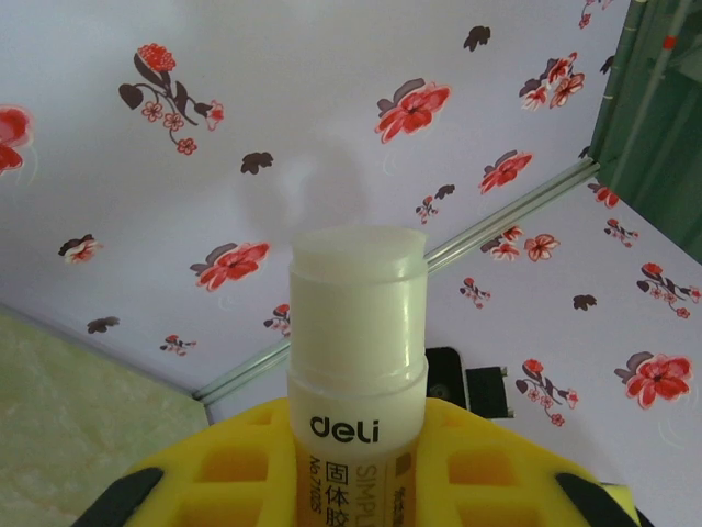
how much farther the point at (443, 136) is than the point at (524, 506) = 0.611 m
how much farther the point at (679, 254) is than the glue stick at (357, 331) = 0.741 m
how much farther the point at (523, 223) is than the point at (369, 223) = 0.173 m
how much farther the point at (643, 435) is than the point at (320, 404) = 0.610 m
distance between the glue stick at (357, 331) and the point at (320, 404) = 0.014 m
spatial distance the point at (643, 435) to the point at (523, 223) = 0.435 m
